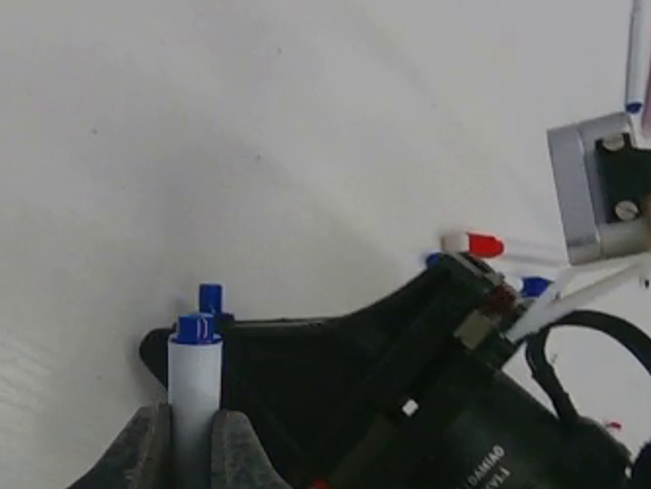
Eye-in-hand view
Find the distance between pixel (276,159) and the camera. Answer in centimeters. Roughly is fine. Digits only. 34
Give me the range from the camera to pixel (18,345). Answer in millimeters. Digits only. 252
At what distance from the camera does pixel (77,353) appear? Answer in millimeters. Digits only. 267
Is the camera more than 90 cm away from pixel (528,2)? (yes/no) No.
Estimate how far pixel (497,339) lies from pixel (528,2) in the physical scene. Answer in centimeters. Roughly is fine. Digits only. 33
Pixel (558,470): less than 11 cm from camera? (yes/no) No.
